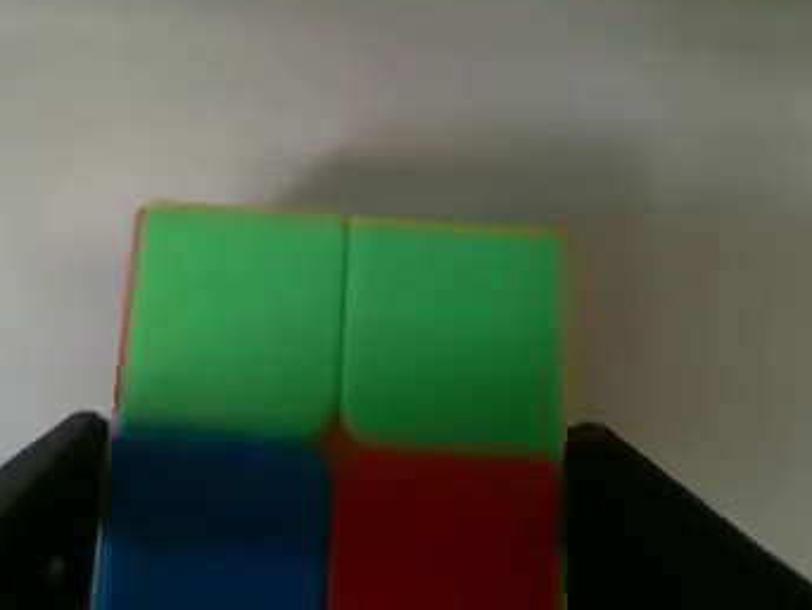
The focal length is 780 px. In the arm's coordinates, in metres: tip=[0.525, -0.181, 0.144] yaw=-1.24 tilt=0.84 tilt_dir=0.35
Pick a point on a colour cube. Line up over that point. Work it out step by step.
Colour cube: at (340, 354)
Where the gripper would land: (338, 431)
Offset right in the picture ≈ 0.000 m
Offset up in the picture ≈ 0.007 m
Picture right, in the arm's axes = (cos(yaw), sin(yaw)) = (cos(-1.24), sin(-1.24)) = (0.325, -0.946)
Picture up, in the arm's axes = (-sin(yaw), cos(yaw)) = (0.946, 0.325)
Move = offset right × picture right + offset up × picture up = 0.000 × (0.325, -0.946) + 0.007 × (0.946, 0.325) = (0.007, 0.002) m
New position = tip + move = (0.525, -0.181) + (0.007, 0.002) = (0.532, -0.179) m
Length of the move = √(0.007² + 0.002²) = 0.007 m
Already lined up (within 0.02 m)? 0.007 < 0.02, so yes
